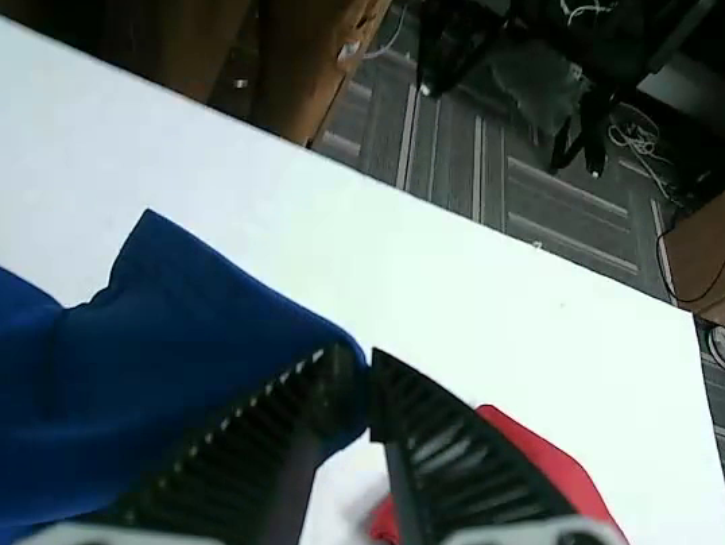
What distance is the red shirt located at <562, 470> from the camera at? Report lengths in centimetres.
42.3

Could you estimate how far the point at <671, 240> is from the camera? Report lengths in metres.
1.990

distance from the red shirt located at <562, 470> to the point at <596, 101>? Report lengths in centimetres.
171.8

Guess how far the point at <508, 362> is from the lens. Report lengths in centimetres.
50.8

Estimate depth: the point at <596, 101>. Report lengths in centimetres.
188.7

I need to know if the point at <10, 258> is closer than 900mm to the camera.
Yes.

